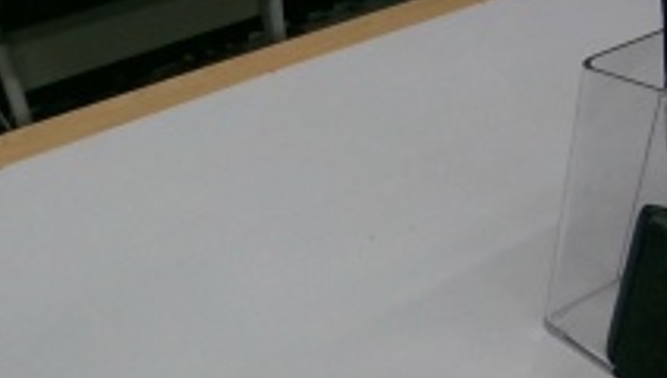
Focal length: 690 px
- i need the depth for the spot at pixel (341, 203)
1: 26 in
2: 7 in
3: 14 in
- 3
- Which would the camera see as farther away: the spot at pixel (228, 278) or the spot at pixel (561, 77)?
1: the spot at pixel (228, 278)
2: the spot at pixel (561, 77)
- 2
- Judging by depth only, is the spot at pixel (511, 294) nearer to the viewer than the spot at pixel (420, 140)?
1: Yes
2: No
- 1
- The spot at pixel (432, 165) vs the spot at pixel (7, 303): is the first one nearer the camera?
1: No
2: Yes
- 1
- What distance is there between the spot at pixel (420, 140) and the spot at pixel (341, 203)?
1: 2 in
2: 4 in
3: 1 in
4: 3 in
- 4
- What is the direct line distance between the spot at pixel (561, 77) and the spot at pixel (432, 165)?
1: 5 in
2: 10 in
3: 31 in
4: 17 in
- 1
